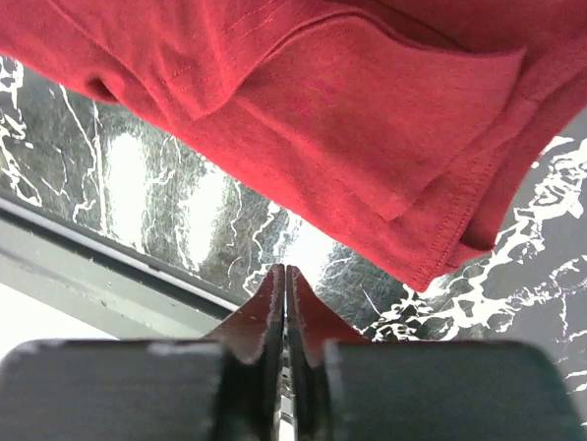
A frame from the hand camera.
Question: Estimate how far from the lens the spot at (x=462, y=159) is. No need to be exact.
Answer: about 18 centimeters

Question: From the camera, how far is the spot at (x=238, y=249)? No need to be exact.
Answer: about 28 centimeters

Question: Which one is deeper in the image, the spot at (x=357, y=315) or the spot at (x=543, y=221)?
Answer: the spot at (x=357, y=315)

